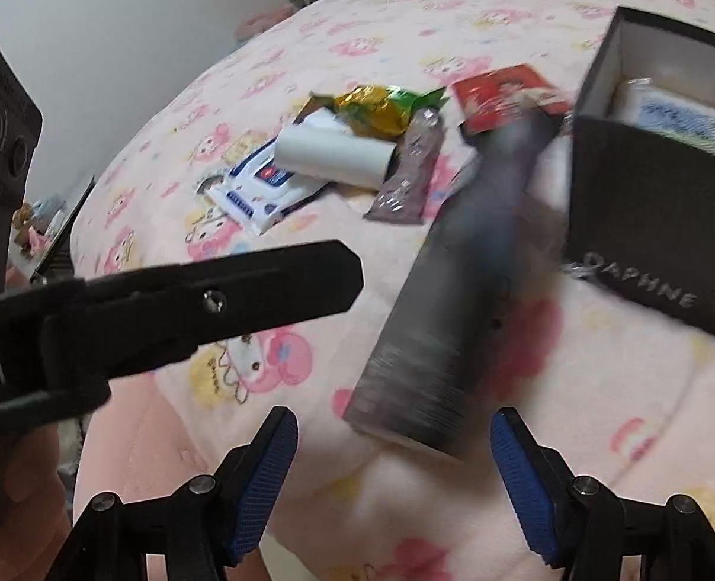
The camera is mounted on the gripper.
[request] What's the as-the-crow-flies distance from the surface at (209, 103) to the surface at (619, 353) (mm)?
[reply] 738 mm or so.
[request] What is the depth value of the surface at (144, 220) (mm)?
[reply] The depth is 428 mm.
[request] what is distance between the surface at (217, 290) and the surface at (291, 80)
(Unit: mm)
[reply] roughly 543 mm
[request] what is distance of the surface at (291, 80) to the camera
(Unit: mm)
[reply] Roughly 494 mm from the viewpoint.
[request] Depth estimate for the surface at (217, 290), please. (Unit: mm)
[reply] Around 67 mm.
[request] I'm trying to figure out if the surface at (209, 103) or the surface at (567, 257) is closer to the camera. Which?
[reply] The surface at (567, 257) is closer to the camera.
